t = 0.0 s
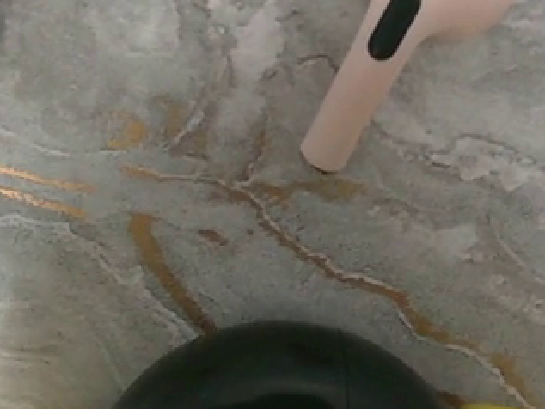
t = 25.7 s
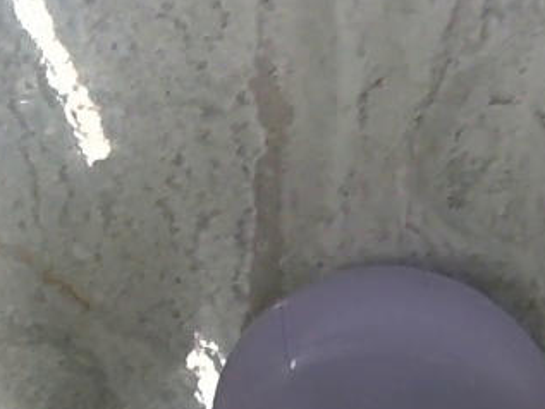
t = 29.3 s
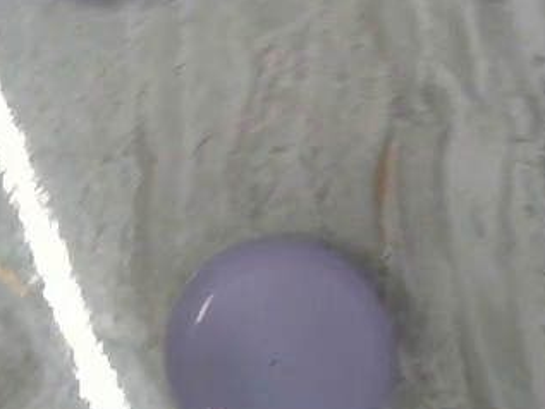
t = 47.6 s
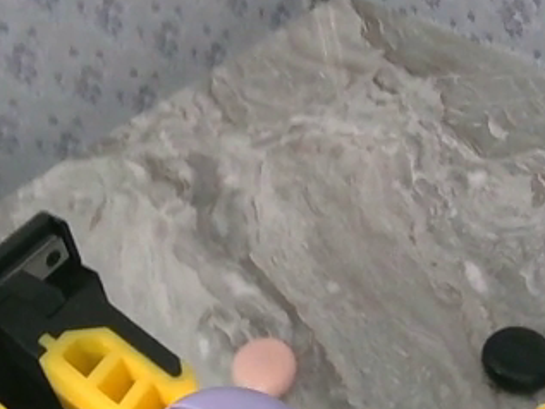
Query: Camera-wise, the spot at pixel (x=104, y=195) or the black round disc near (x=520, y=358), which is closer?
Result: black round disc near (x=520, y=358)
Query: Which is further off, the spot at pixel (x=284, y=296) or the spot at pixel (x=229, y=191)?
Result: spot at pixel (x=229, y=191)
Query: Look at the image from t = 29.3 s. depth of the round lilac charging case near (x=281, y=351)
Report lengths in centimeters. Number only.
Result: 14.2
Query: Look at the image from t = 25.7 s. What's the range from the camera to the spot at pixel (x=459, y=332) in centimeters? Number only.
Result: 8.7
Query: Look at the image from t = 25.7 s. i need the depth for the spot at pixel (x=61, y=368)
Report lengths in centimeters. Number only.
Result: 11.3
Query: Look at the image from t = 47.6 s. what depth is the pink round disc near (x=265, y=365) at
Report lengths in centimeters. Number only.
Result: 49.9
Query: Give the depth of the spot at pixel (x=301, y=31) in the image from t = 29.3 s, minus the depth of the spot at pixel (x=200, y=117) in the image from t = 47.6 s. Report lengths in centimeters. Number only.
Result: -61.0
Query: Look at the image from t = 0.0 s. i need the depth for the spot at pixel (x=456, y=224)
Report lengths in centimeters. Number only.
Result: 8.7
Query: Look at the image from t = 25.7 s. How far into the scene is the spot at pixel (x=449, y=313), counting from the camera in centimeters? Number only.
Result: 8.9
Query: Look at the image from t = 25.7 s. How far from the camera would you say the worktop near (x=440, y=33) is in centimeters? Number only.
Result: 9.1
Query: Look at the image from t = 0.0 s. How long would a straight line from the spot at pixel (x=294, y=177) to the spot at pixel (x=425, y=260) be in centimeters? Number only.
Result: 2.1
